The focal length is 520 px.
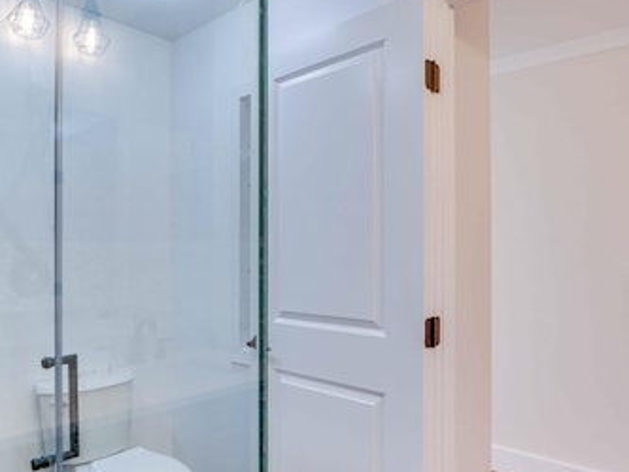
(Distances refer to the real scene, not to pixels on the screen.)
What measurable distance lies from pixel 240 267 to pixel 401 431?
727mm

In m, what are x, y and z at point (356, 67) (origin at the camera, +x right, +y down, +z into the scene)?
(0.12, -0.52, 1.72)

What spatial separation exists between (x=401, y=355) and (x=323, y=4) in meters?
1.35

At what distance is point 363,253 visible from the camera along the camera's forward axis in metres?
1.66

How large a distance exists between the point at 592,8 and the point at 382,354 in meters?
1.93

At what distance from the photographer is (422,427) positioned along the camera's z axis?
1.49m

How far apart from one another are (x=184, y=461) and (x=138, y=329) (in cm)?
41

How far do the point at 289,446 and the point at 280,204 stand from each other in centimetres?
88

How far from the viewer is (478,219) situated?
1.92m

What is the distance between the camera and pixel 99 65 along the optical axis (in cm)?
154

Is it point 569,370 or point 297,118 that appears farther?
point 569,370

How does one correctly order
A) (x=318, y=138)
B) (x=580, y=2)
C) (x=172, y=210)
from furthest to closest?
1. (x=580, y=2)
2. (x=318, y=138)
3. (x=172, y=210)

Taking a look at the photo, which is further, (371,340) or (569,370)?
(569,370)

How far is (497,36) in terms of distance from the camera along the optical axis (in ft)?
9.19

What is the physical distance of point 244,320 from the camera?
49.1 inches

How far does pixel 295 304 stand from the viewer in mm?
1833

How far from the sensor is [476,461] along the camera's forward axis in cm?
189

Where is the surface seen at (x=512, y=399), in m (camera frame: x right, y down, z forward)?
(1.08, 0.92, 2.95)

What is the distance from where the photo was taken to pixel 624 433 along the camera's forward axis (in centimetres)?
262

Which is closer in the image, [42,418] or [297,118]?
[42,418]

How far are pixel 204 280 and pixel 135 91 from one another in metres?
0.63

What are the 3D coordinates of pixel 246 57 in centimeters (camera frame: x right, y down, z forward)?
(-16, -39, 119)

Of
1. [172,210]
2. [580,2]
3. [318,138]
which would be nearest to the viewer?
[172,210]
